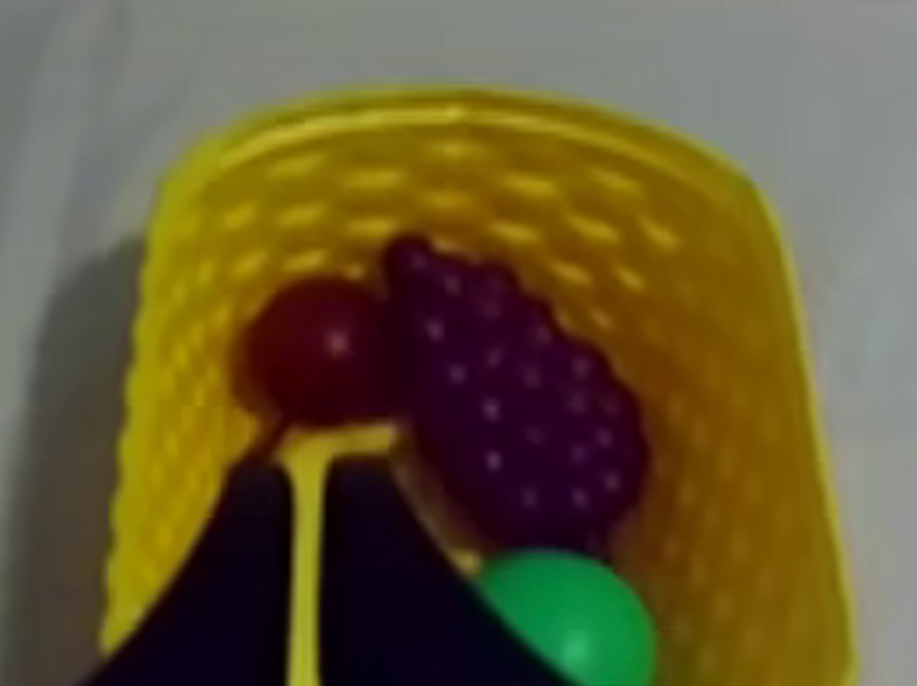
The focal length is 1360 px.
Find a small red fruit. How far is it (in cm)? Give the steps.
Location: (316, 348)
Opposite edges: (236, 351), (386, 351)
Apparent size = 386 - 236 = 150 px
Physical size ≈ 5.2 cm
Distance from the camera = focal length · physical size / apparent size = 1360 · 5.2 / 150 = 47.1 cm
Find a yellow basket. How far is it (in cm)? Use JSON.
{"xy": [729, 264], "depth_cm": 41.0}
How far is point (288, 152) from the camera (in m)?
0.446
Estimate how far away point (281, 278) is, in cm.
47.1
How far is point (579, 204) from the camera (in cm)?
45.1
